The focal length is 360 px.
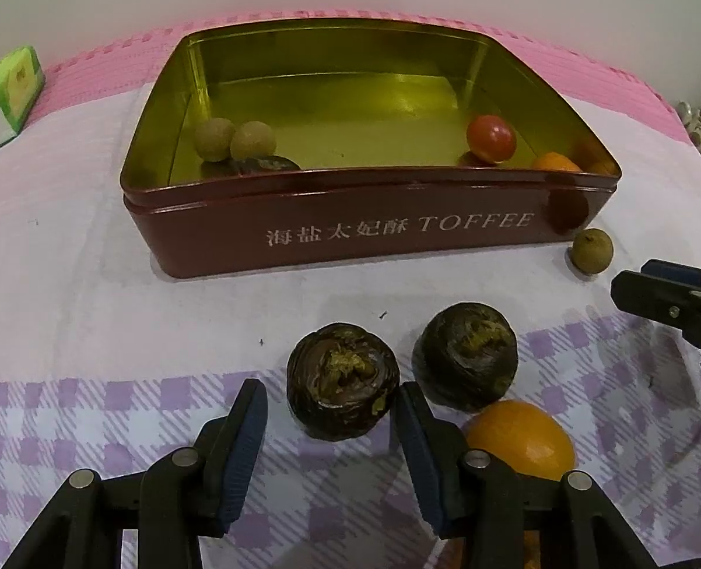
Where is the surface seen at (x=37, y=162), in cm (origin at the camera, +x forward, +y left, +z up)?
(18.2, 23.5, 9.6)

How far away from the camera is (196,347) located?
13.1cm

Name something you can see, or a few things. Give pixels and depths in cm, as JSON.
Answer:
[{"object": "loose longan", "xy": [591, 250], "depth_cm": 15.6}, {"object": "dark red toffee tin", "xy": [369, 182], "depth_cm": 12.1}, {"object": "red tomato", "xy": [490, 138], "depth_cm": 18.5}, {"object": "orange", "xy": [521, 441], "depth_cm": 9.4}]

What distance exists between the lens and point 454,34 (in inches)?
8.81

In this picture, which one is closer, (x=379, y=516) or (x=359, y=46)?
(x=379, y=516)

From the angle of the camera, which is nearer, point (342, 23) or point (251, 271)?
point (251, 271)

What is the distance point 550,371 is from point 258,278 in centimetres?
13.6

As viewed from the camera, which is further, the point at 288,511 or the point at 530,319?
the point at 530,319

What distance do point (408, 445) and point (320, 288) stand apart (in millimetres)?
75

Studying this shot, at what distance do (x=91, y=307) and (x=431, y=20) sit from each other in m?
0.46

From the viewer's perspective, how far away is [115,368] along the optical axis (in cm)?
12.1

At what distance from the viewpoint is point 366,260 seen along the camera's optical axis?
0.16 metres

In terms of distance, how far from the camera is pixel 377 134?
209mm

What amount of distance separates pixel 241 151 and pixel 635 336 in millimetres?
235

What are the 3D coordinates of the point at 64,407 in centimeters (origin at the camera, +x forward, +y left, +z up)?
(10.8, 11.9, -5.1)

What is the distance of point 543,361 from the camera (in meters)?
0.14

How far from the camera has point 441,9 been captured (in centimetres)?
34.8

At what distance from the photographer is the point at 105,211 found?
0.16 m
